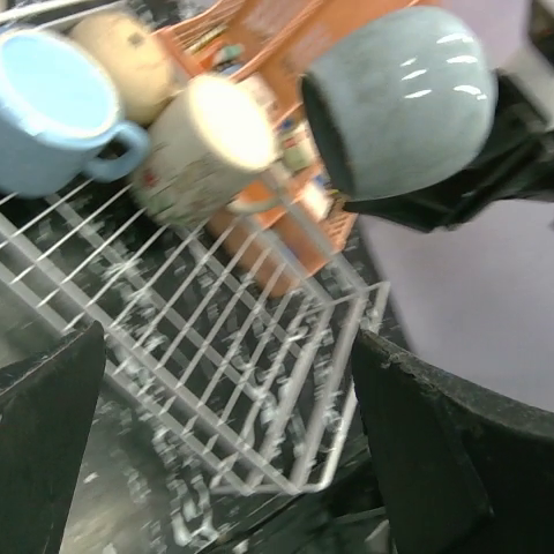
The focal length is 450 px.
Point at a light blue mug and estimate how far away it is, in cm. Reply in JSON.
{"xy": [40, 110], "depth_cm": 30.1}
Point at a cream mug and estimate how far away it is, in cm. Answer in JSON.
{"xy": [212, 139], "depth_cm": 36.8}
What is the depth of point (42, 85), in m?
0.309
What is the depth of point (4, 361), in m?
0.351
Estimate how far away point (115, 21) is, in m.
0.379
